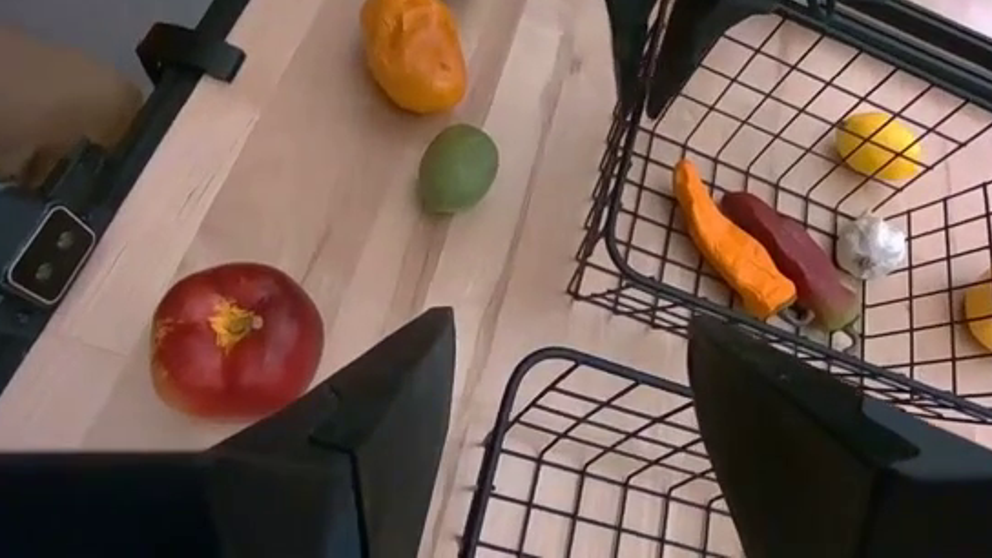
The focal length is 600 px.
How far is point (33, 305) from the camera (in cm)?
29.6
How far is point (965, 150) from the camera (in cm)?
56.5
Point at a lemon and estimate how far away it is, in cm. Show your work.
Location: (879, 143)
Edges: (870, 178), (889, 115)
Span in the image = sqrt((889 - 870)**2 + (178 - 115)**2) = 66 px
Physical span ~ 5.3 cm
Depth = focal length * physical span / span in the image = 600 * 5.3 / 66 = 48.2 cm
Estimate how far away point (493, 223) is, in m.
0.401
